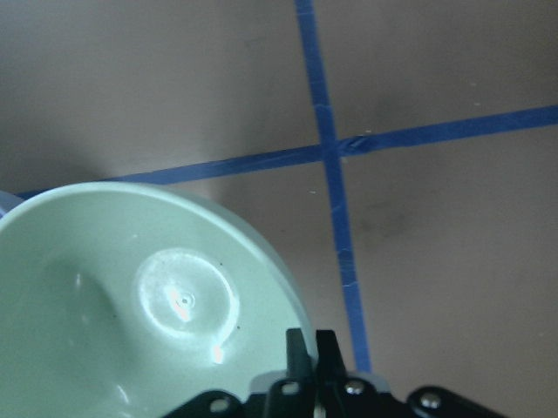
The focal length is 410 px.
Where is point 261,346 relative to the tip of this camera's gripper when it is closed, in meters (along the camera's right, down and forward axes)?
(-0.021, 0.010, 0.039)

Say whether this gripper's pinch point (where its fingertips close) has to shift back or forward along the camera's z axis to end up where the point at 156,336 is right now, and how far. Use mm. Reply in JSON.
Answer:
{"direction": "forward", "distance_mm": 58}

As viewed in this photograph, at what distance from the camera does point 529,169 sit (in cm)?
22.1

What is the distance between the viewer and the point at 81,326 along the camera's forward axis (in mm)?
207

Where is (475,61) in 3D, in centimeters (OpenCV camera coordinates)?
(10.4, -7.9, 21.6)

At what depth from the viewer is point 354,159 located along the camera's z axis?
0.238 metres

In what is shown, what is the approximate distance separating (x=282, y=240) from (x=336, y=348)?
0.401ft

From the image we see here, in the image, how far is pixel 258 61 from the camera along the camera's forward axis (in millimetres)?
238

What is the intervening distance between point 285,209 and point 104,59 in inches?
5.86

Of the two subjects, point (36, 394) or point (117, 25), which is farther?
point (117, 25)

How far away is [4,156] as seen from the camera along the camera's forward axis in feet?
0.935

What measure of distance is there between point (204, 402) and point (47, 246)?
128 millimetres

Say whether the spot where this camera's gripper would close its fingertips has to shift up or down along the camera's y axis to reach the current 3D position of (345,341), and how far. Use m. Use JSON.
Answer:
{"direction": "down", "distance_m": 0.028}

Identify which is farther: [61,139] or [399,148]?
[61,139]

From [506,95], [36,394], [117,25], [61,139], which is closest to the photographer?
[36,394]

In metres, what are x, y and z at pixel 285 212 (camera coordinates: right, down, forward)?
(0.003, 0.002, 0.253)

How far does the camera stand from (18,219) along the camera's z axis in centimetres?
17.5

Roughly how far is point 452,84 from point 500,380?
179 millimetres

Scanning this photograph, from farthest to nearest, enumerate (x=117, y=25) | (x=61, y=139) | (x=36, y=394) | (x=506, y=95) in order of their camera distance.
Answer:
1. (x=61, y=139)
2. (x=117, y=25)
3. (x=506, y=95)
4. (x=36, y=394)

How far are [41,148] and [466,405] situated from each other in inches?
11.40

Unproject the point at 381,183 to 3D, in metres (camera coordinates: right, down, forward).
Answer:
(0.059, -0.015, 0.238)

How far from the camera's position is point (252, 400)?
4.53 inches

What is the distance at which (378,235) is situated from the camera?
24.5cm

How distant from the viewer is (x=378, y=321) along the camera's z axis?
0.255 metres

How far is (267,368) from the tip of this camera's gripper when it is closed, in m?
0.043

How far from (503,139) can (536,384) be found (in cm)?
14.8

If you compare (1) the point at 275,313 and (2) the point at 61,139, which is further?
(2) the point at 61,139
